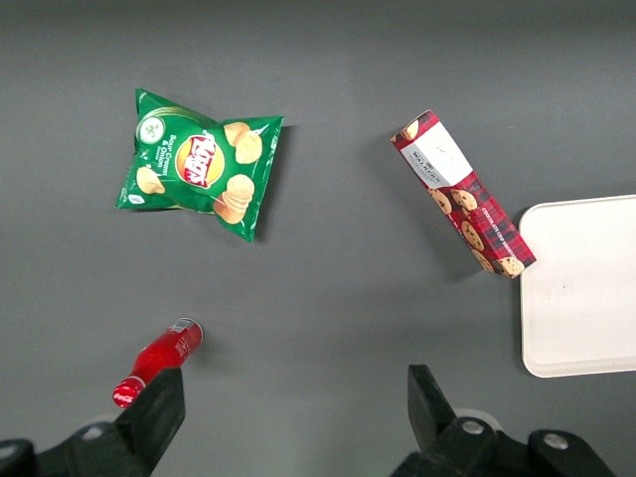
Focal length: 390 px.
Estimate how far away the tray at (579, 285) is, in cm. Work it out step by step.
Physical size ≈ 26.6 cm
Edges: (577, 200), (580, 373)
Apparent size = √((580 - 577)² + (373 - 200)²) = 173 px
Depth = focal length × physical size / apparent size = 390 × 26.6 / 173 = 60.0 cm
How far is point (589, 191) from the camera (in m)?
0.557
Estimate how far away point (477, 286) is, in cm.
57.9
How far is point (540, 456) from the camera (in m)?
0.090
